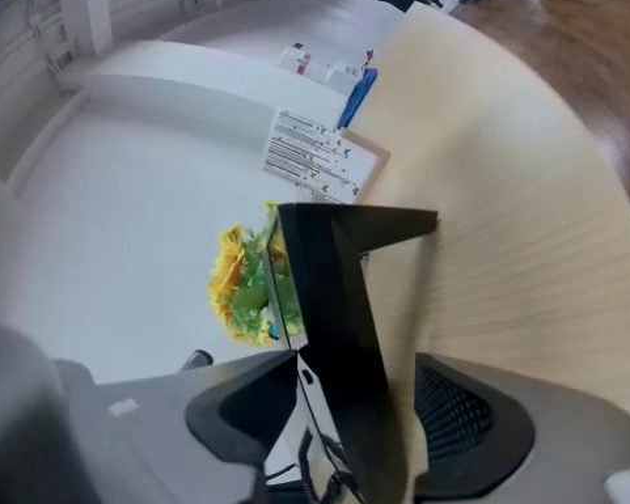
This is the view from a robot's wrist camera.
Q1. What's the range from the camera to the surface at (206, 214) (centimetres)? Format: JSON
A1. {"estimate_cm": 93.7}

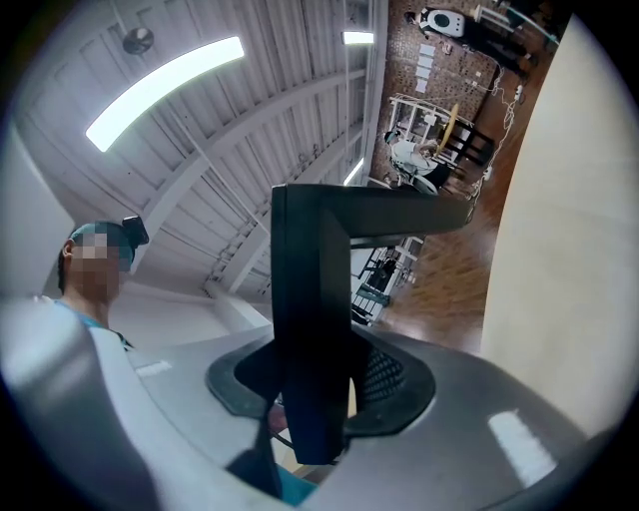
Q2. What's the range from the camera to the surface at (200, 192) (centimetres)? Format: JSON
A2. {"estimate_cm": 140.6}

